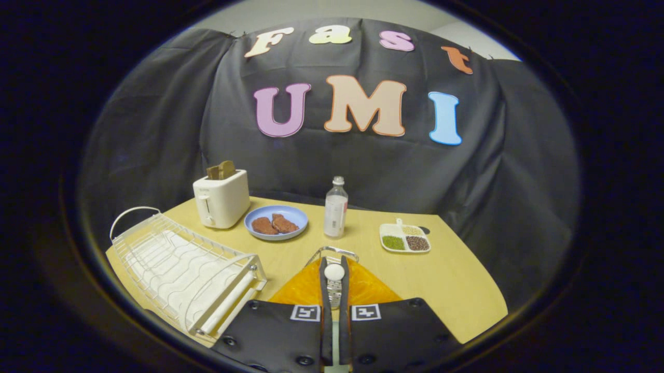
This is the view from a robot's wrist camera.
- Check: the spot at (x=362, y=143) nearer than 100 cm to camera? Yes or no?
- yes
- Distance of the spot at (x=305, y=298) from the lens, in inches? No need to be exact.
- roughly 3 in
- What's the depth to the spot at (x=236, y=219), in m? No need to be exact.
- roughly 0.50 m
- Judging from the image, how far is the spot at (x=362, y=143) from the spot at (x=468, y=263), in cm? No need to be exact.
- roughly 66 cm
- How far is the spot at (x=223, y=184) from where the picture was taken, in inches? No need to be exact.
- roughly 17 in
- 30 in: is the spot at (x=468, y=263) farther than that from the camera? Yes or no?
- no
